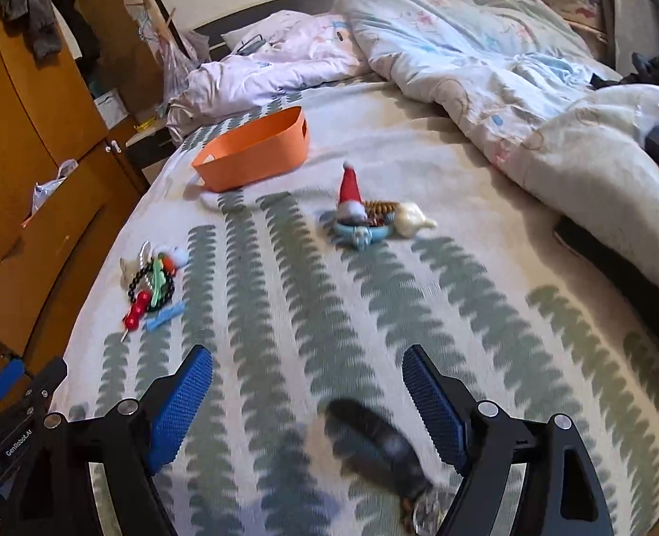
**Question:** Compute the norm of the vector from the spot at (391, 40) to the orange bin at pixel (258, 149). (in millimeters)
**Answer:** 685 millimetres.

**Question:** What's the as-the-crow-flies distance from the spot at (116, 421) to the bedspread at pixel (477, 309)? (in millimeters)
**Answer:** 235 millimetres.

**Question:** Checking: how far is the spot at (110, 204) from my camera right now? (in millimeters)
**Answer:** 1042 millimetres.

